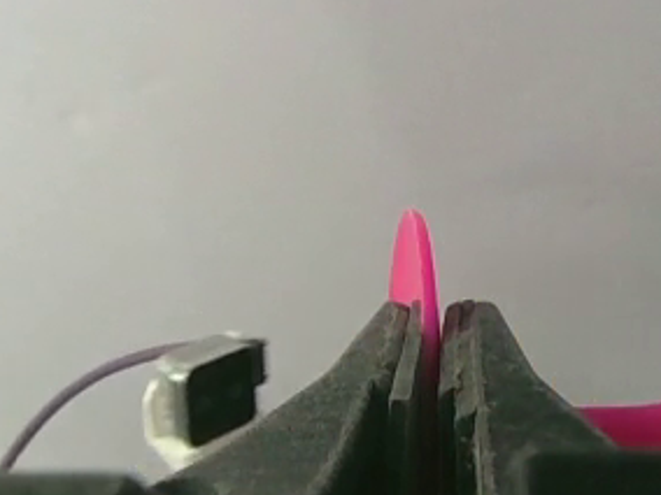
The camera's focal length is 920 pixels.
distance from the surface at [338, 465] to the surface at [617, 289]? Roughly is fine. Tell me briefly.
They're about 69 centimetres apart.

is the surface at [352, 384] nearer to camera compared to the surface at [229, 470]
no

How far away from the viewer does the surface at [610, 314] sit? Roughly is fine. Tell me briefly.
73 centimetres.

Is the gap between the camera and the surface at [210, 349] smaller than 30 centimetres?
no

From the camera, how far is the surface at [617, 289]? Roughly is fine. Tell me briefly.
Around 72 centimetres.

